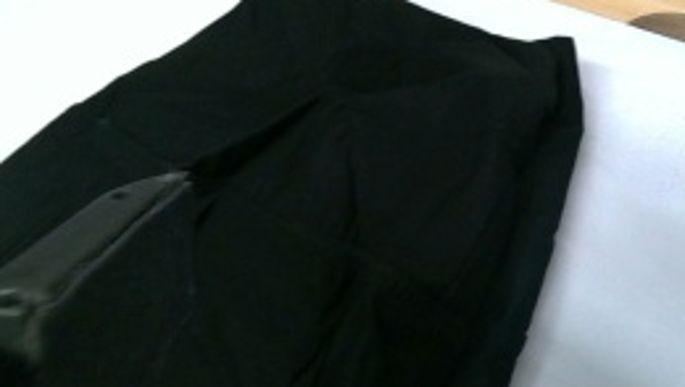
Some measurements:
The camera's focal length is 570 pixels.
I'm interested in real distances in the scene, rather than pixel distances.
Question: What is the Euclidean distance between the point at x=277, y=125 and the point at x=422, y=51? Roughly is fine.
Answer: Around 0.06 m.

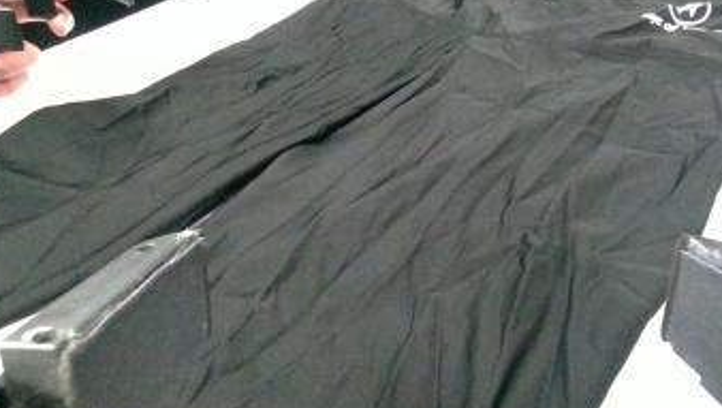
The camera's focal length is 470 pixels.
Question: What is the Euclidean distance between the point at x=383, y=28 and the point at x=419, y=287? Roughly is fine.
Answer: Around 0.24 m.

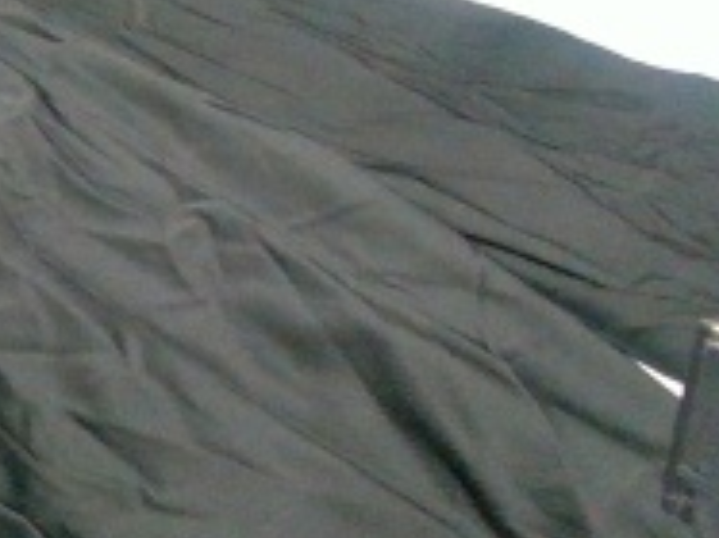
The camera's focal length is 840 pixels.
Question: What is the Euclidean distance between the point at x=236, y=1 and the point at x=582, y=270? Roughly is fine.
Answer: Around 0.17 m.

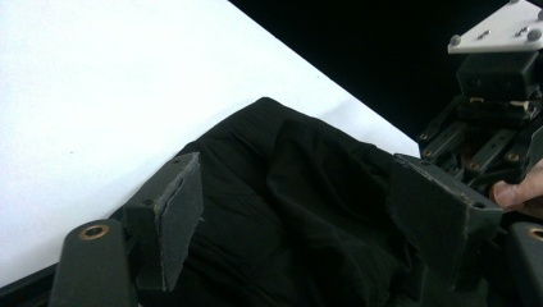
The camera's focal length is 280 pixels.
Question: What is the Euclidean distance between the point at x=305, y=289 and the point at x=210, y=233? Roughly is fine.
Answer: Around 0.06 m.

